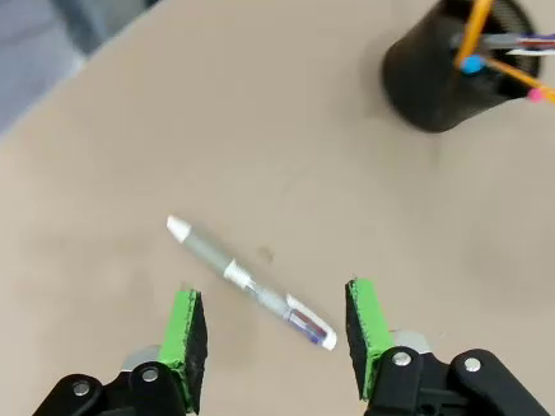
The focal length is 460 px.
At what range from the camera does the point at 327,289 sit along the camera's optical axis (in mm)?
319

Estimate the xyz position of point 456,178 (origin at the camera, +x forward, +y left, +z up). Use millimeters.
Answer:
(342, -140, 22)

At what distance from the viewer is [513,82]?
0.824 ft

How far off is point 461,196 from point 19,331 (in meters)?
0.34

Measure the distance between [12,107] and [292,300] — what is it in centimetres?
115.9

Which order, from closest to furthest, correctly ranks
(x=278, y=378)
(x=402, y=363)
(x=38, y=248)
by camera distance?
(x=402, y=363), (x=38, y=248), (x=278, y=378)

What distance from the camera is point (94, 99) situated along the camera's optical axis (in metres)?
0.30

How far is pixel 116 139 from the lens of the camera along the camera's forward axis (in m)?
0.30

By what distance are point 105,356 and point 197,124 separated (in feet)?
0.57

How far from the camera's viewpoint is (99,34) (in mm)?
593

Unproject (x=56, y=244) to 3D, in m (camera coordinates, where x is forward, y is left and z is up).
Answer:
(0.290, 0.150, -0.027)

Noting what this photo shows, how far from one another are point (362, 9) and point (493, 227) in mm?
203

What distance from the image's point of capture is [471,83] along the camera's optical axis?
0.25m

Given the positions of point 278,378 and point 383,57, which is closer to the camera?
point 278,378

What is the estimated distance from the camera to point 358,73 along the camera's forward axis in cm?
33.4

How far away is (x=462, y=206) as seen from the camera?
1.119 ft

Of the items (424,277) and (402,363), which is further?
(424,277)

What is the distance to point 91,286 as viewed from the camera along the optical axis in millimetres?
292

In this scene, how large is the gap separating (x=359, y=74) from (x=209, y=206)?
5.87 inches

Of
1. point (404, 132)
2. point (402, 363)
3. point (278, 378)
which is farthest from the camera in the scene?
point (404, 132)

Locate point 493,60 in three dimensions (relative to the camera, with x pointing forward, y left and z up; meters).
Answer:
(0.257, -0.136, 0.090)

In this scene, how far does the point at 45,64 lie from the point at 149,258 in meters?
1.11
